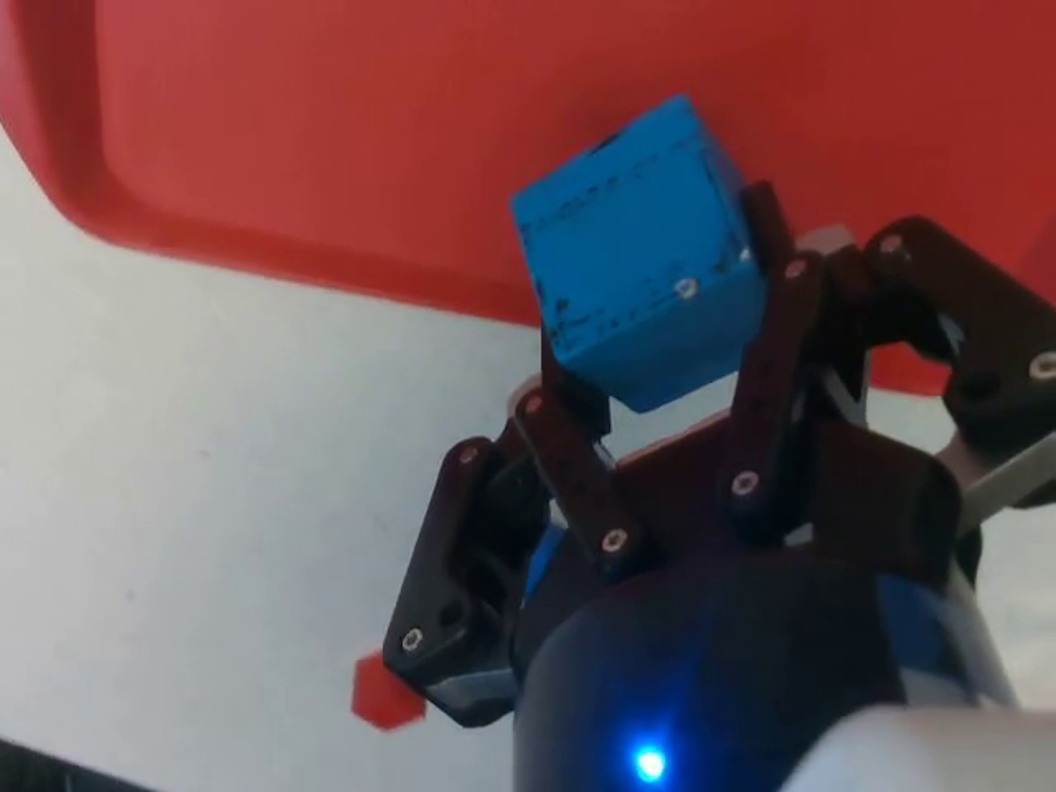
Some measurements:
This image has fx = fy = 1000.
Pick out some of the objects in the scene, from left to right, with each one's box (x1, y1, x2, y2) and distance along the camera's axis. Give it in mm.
red tray: [0, 0, 1056, 323]; 333 mm
small red block: [351, 652, 426, 731]; 515 mm

